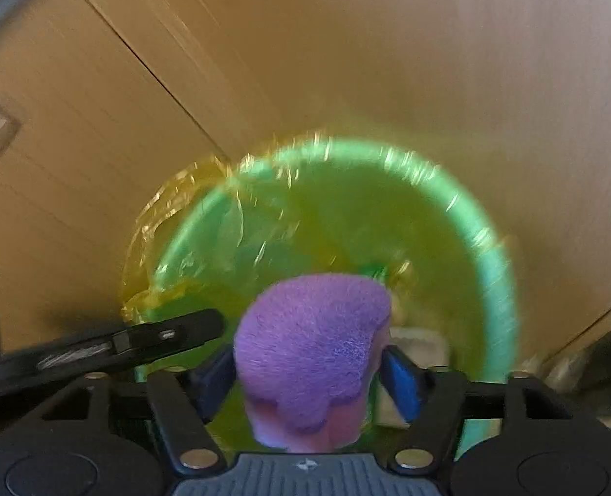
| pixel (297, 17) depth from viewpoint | 8.1 inches |
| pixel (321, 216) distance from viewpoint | 13.3 inches |
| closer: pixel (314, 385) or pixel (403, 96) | pixel (314, 385) |
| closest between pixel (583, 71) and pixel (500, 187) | pixel (583, 71) |
